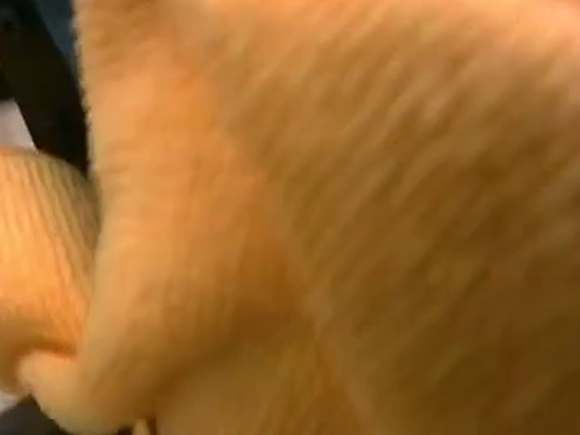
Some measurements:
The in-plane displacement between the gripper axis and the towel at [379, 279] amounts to 0 cm right and 4 cm up.
